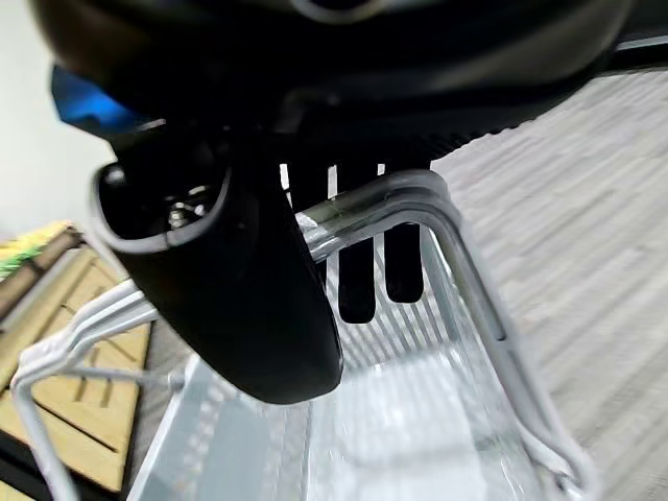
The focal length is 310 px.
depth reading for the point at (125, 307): 6.7 inches
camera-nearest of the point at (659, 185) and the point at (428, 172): the point at (428, 172)
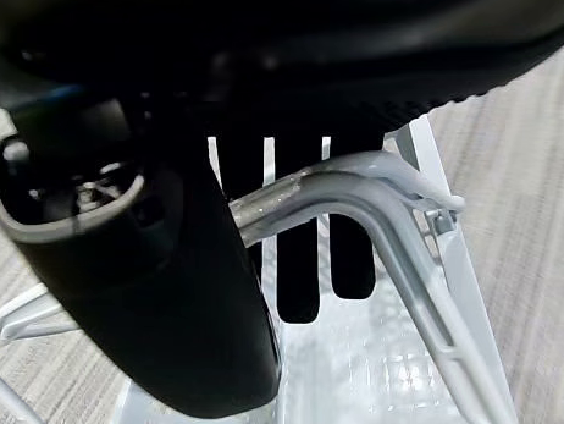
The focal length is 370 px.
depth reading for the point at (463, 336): 3.7 inches
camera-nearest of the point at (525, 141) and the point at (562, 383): the point at (562, 383)
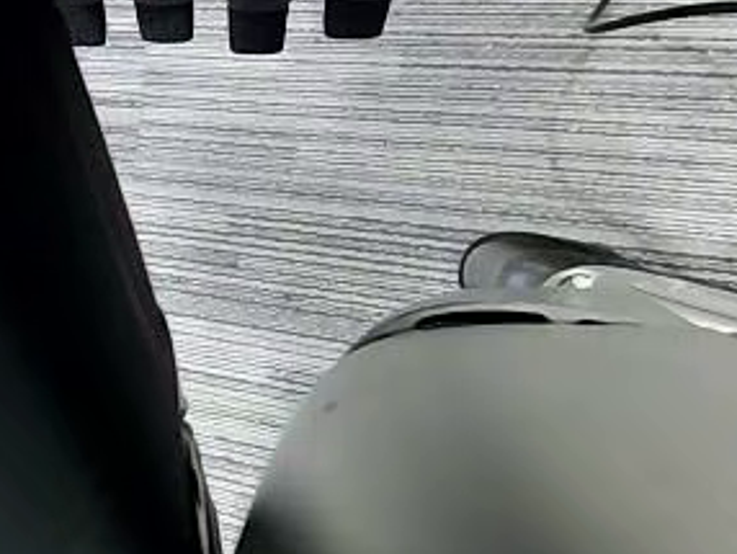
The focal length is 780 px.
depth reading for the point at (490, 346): 5.6 inches
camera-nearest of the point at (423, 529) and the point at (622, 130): the point at (423, 529)
